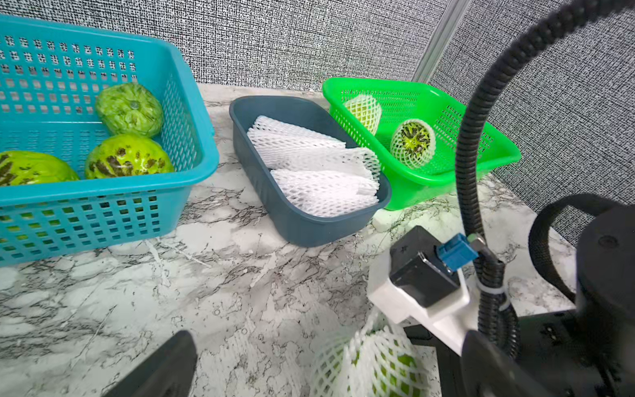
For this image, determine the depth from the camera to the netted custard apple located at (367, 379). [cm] 18.5 centimetres
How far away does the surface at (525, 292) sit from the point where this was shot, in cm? 40.0 centimetres
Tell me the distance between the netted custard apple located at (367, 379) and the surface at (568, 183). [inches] 26.4 inches
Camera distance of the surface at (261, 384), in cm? 23.0 centimetres
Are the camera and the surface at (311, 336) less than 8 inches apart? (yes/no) no
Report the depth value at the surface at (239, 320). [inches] 10.1 inches
